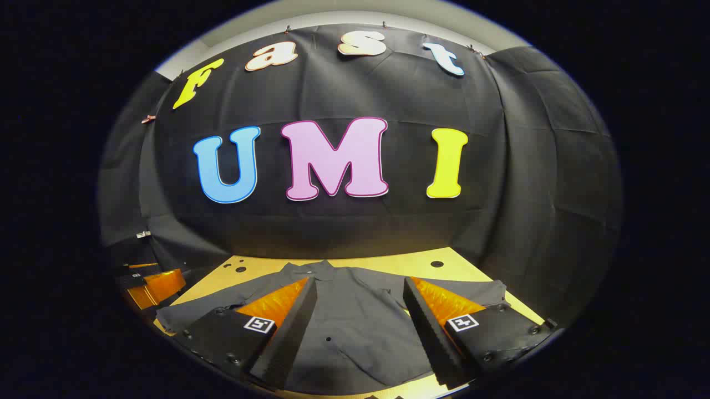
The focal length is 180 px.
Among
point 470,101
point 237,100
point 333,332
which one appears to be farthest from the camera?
point 470,101

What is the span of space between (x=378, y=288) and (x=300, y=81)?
83.9 centimetres

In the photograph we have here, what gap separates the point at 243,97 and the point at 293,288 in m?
0.714

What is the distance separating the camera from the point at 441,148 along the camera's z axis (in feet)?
1.974

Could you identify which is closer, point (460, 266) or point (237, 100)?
point (237, 100)

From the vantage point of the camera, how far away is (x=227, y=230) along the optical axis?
0.614 meters

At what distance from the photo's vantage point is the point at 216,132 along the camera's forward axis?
454mm

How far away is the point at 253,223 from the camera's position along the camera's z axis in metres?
0.615

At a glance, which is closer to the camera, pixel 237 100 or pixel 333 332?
pixel 333 332

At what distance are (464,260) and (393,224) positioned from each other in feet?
1.260

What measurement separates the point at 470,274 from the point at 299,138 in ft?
2.719

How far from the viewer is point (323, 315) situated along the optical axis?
14.72 inches

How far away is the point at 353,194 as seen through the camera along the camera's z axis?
61.6cm

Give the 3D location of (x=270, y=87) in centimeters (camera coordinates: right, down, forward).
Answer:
(-30.3, -46.9, 44.8)

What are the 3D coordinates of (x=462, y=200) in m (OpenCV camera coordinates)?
(0.472, -0.016, 0.688)

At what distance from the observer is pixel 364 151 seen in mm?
570

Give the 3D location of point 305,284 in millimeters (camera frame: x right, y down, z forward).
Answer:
(-41, 74, 127)

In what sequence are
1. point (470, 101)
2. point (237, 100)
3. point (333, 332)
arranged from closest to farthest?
point (333, 332) → point (237, 100) → point (470, 101)

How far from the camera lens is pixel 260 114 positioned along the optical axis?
482 mm

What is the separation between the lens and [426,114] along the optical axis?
21.79 inches

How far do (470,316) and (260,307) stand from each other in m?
0.125

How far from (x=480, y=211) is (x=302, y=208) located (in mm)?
807
